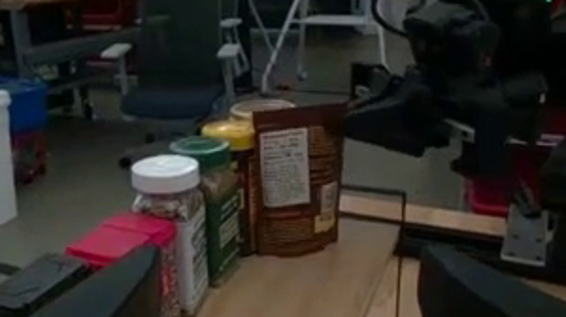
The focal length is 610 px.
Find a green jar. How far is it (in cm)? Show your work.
Pixel: (202, 148)
Endpoints: (196, 136), (235, 266)
Size in pixels = √((235 - 196)² + (266 - 136)²) = 136 px
Real size ≈ 10.7 cm
Depth = focal length · real size / size in pixels = 610 · 10.7 / 136 = 48.0 cm
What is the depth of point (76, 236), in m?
2.731
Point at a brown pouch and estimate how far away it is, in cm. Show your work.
Pixel: (299, 134)
Endpoints: (299, 109), (303, 254)
Size in pixels = √((303 - 299)² + (254 - 109)²) = 145 px
Real size ≈ 12.0 cm
Depth = focal length · real size / size in pixels = 610 · 12.0 / 145 = 50.5 cm
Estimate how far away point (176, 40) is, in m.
3.469
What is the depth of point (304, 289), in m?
0.456
